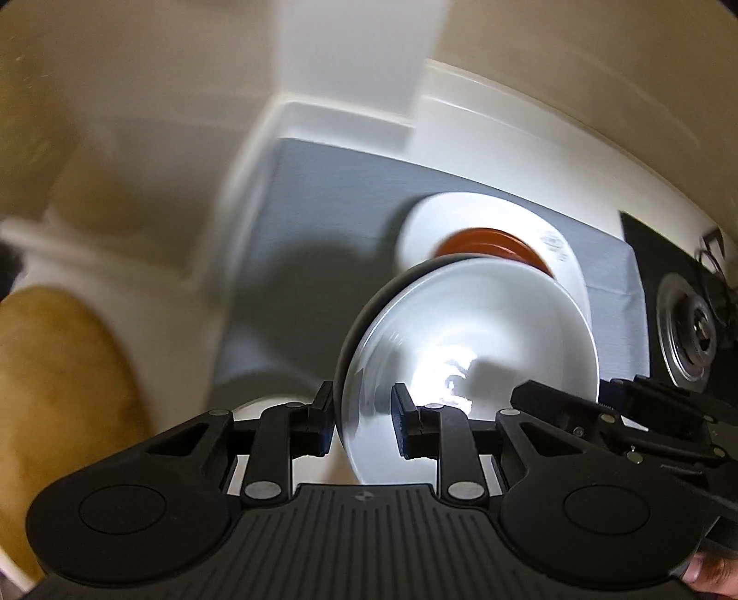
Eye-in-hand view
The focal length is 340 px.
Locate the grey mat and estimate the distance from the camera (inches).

322,207, 12.8 inches

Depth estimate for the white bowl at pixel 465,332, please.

6.6 inches

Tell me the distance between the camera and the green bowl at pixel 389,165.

no green bowl in this image

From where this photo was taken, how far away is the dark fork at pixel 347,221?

not in the image

